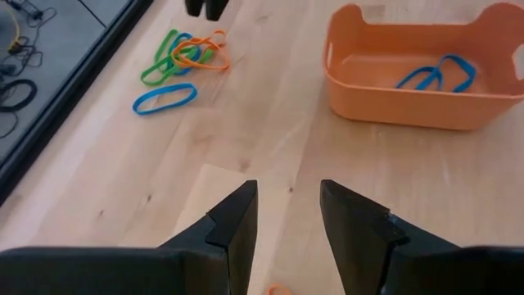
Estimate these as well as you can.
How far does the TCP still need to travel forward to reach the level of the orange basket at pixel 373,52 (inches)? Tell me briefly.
Still 7.8 inches.
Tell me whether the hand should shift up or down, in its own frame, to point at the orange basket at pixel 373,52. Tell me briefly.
Move the gripper up.
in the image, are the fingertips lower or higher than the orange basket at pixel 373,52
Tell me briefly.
In the image, the fingertips appear lower than the orange basket at pixel 373,52.
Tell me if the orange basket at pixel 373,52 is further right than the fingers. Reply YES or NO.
YES
